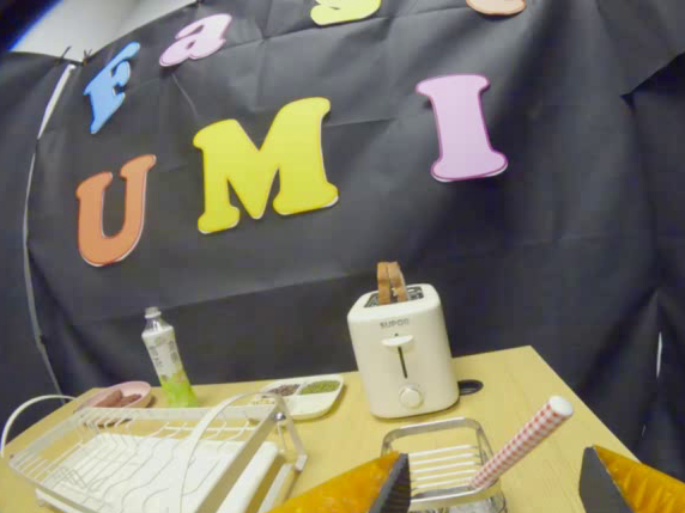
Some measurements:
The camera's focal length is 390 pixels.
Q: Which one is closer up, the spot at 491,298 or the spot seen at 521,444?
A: The spot seen at 521,444.
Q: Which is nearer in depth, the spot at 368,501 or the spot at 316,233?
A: The spot at 368,501.
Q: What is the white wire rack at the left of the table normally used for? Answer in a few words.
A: Holding dishes to dry
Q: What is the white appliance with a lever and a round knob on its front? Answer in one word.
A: Toaster
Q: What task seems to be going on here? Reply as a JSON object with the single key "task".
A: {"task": "handling bread at a toaster"}
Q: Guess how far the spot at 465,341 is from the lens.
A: 780 millimetres.
